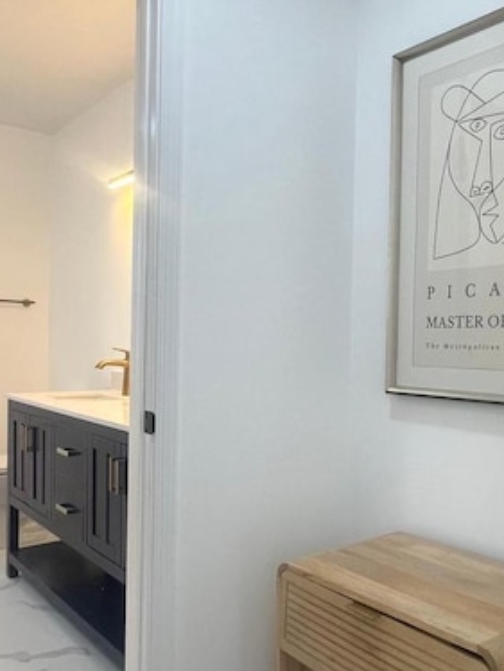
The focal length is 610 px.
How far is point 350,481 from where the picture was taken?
1.87 metres

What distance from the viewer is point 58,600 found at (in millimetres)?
2355

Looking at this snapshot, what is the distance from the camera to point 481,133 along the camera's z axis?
155 cm

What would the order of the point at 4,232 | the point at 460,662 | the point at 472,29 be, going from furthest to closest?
1. the point at 4,232
2. the point at 472,29
3. the point at 460,662

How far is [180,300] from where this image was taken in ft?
5.00

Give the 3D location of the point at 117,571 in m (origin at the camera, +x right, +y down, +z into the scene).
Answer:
(-0.43, 0.75, 1.89)

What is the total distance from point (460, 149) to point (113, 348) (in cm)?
221

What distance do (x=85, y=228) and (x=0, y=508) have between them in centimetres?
165

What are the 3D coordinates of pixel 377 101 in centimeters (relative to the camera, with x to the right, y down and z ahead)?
(37, -68, 184)

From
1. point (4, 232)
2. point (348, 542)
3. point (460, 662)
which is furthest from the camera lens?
point (4, 232)

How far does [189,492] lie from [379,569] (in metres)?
0.50

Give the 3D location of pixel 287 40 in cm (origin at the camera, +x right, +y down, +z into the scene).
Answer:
(10, -81, 174)

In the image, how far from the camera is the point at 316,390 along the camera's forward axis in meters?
1.81

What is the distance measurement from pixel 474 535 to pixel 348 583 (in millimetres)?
436

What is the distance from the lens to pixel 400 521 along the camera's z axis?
1706mm

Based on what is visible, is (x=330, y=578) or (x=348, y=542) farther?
(x=348, y=542)

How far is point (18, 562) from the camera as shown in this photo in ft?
8.99

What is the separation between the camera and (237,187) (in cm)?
163

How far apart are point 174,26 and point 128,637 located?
1.52m

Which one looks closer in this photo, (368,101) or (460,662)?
(460,662)

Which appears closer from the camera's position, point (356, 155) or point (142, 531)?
point (142, 531)

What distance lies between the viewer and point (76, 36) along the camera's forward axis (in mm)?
2709

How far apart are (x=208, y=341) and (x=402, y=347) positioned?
55 centimetres
